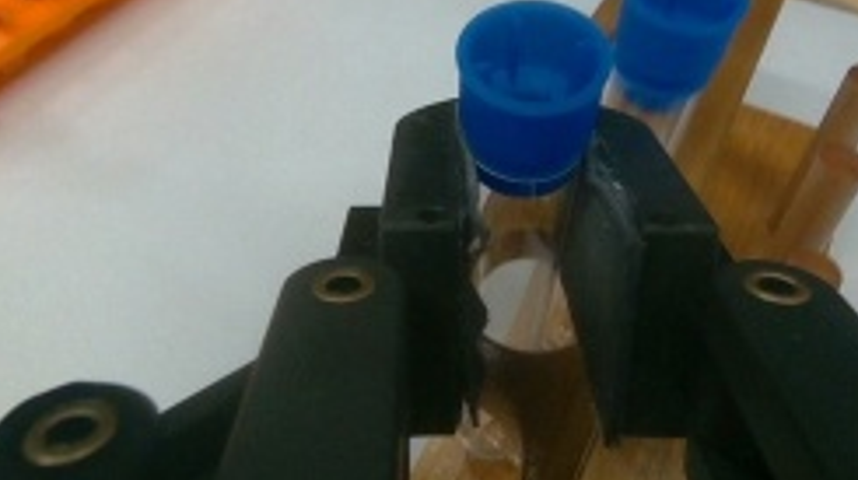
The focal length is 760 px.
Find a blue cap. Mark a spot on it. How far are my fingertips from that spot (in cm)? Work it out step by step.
Where the fingertips would meet: at (500, 173), depth ≈ 11.2 cm
Blue cap: at (530, 47), depth ≈ 7.3 cm
Ahead = object depth - fingertip depth = 7.3 - 11.2 = -3.9 cm
Right of the fingertips ≈ 0.0 cm
Down from the fingertips ≈ -1.4 cm
Distance = sqrt(ahead^2 + right^2 + down^2) = sqrt((-3.9)^2 + 0.0^2 + (-1.4)^2) = 4.1 cm
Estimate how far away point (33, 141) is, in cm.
25.9
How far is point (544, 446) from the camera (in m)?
0.084
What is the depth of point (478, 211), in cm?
8.0
